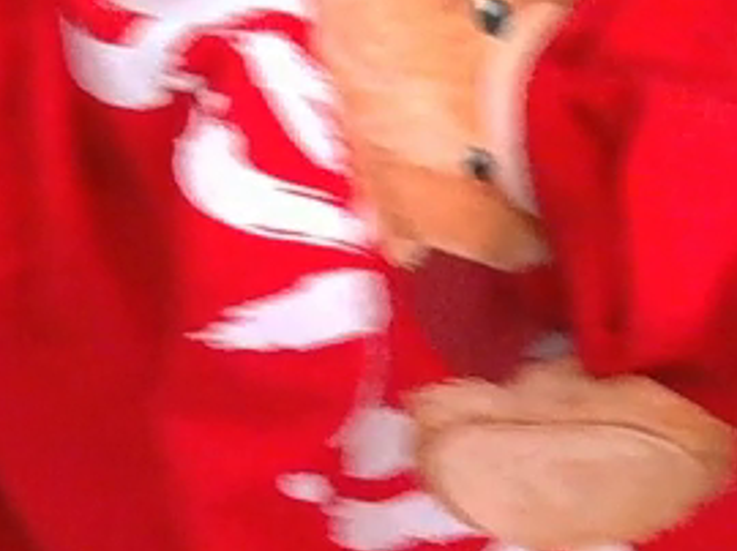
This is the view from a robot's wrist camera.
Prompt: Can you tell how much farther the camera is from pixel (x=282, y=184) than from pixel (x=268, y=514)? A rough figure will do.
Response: Around 27 mm

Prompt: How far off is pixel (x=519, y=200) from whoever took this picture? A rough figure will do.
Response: Around 249 mm

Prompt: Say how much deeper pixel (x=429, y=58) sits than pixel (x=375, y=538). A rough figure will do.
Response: Around 82 mm

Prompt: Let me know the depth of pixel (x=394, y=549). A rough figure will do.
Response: Around 172 mm

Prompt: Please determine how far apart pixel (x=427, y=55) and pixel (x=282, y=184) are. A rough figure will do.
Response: Around 74 mm

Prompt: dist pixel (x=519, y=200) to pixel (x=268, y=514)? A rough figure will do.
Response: Around 108 mm

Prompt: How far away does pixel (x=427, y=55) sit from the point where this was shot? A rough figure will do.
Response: Around 255 mm

